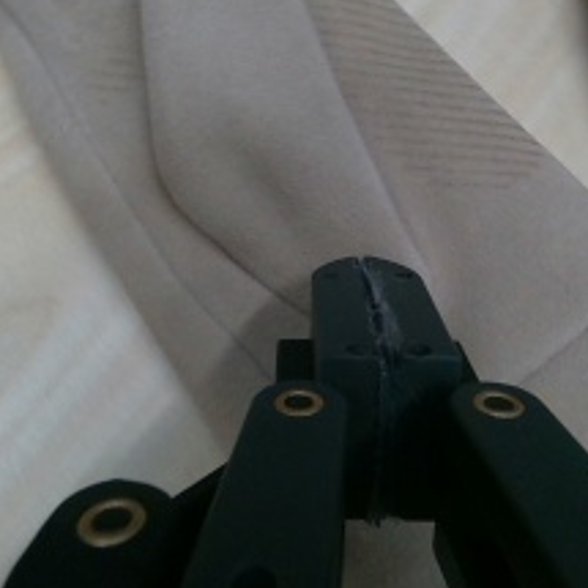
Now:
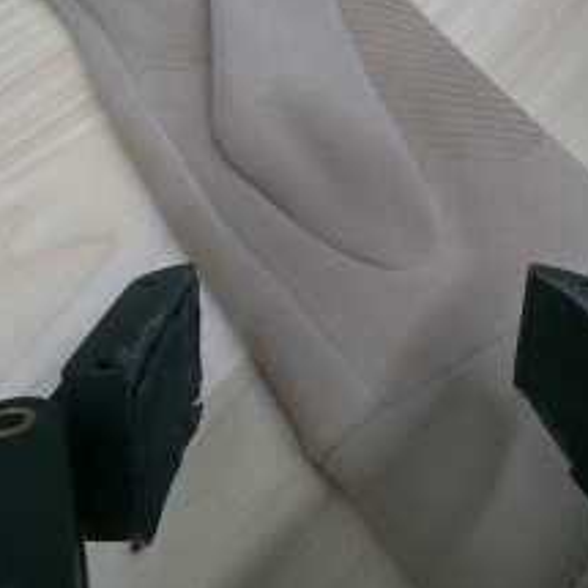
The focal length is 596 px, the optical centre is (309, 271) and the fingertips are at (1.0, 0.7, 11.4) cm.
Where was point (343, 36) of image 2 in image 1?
[307, 39]
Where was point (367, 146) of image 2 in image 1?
[333, 178]
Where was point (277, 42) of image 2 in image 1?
[221, 52]
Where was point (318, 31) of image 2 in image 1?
[278, 38]
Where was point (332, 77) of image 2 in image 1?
[290, 93]
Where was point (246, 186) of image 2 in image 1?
[198, 236]
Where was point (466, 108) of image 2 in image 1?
[452, 122]
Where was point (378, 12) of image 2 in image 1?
[349, 8]
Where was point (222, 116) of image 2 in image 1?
[162, 148]
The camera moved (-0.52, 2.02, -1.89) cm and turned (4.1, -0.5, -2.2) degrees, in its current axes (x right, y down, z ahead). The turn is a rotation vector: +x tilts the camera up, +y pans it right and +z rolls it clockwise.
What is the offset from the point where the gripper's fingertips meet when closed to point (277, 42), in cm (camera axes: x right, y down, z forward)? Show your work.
Match in image 1: (221, 52)
Lens distortion: small
Without the rotation = (221, 52) rotated by (-4.1, 0.5, 2.2) degrees = (236, 96)
Disparity in y = 96 - 42 = 54 px
Pixels from centre = 96 - 271 = -175 px
Depth = (focal length × move down - pixels from centre × move ahead) / disparity = (596 × 2.02 - (-175) × (-1.89)) / 54 = (1203.92 - 330.75) / 54 = 873.17 / 54 = 16.2 cm
Right of the camera = (x - centre x) × depth / focal length = (277 - 309) × 16.2 / 596 = -0.9 cm
Down from the camera = (y - centre y) × depth / focal length = (42 - 271) × 16.2 / 596 = -6.2 cm
From the fingertips = (right, down, depth) - fingertips = (-0.9, -6.2, 16.2) - (1.0, 0.7, 11.4) = (-1.9, -6.9, 4.8) cm
Is that point where the fingertips would close? no
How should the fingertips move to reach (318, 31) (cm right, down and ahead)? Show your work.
Match in image 1: (278, 38)
Lens distortion: small
Without the rotation = (278, 38) rotated by (-4.1, 0.5, 2.2) degrees = (292, 85)
Disparity in y = 85 - 31 = 54 px
Pixels from centre = 85 - 271 = -186 px
Depth = (focal length × move down - pixels from centre × move ahead) / disparity = (596 × 2.02 - (-186) × (-1.89)) / 54 = (1203.92 - 351.54) / 54 = 852.38 / 54 = 15.8 cm
Right of the camera = (x - centre x) × depth / focal length = (318 - 309) × 15.8 / 596 = 0.2 cm
Down from the camera = (y - centre y) × depth / focal length = (31 - 271) × 15.8 / 596 = -6.4 cm
From the fingertips = (right, down, depth) - fingertips = (0.2, -6.4, 15.8) - (1.0, 0.7, 11.4) = (-0.8, -7.1, 4.4) cm
Is that point where the fingertips would close? no
